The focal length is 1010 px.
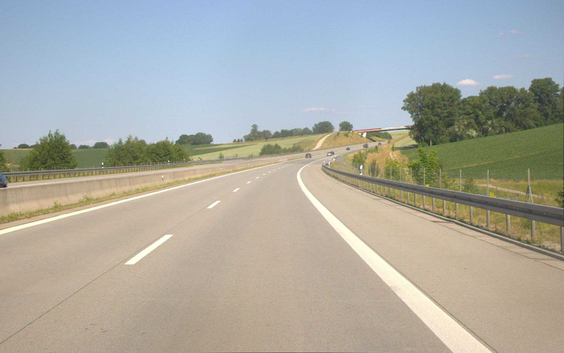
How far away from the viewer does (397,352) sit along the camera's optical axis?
8208 millimetres

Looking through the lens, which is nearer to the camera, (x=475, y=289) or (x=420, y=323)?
(x=420, y=323)

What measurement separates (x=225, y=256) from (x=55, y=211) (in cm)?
1374

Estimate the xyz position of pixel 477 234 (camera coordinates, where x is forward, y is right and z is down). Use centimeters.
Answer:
(2131, 418, 129)

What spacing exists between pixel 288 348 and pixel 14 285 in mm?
5113

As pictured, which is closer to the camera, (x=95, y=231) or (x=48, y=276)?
(x=48, y=276)

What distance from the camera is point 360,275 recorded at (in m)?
13.6

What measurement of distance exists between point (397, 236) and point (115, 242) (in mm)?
5769

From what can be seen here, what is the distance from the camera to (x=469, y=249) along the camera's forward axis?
17752 mm

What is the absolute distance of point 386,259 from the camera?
619 inches

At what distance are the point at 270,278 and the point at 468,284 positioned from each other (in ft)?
8.41

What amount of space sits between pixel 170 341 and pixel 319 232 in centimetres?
1309

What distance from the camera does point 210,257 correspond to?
15881 mm

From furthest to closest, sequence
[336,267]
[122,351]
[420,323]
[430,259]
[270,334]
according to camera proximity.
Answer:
[430,259], [336,267], [420,323], [270,334], [122,351]

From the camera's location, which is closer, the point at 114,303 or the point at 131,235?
the point at 114,303

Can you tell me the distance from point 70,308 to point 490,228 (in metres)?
14.6

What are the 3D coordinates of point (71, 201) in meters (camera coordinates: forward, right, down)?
(32.30, -6.69, 0.90)

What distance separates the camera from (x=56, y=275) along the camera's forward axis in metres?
13.2

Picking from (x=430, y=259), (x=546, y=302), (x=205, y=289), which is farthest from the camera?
(x=430, y=259)

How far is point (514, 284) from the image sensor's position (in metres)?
12.6

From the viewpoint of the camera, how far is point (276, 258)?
16.0m

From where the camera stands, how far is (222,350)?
8.11 metres

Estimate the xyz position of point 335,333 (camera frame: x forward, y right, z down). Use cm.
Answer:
(902, 49, 143)
